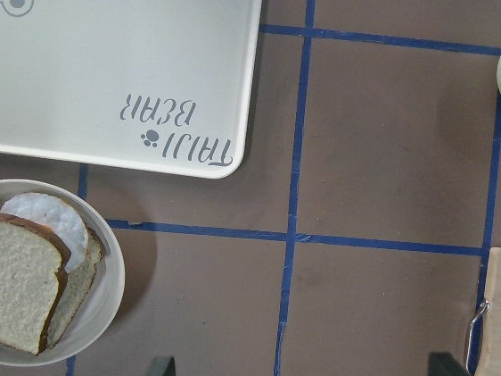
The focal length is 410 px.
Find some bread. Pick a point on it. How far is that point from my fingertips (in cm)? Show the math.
Where the fingertips would meet: pixel (298, 363), depth ≈ 16.0 cm
Bread: pixel (26, 256), depth ≈ 42.3 cm
Forward = object depth - fingertip depth = 42.3 - 16.0 = 26.3 cm
Right of the fingertips ≈ -26.0 cm
Down from the fingertips ≈ -1.4 cm
Distance = sqrt(forward^2 + right^2 + down^2) = sqrt(26.3^2 + (-26.0)^2 + (-1.4)^2) = 37.0 cm
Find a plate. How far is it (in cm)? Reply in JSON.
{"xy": [97, 312], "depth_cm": 46.4}
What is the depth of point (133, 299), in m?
0.48
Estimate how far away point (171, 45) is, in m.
0.47
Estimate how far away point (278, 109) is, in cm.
48.0
